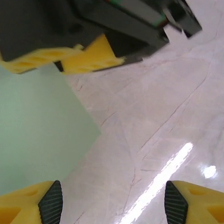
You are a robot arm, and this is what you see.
**How far does the hand need to go straight ahead to be even with the paper at 5,124, in cm?**
Close to 8 cm.

**Is the paper at 5,124 leftward or rightward of the gripper?**
Easy: left.

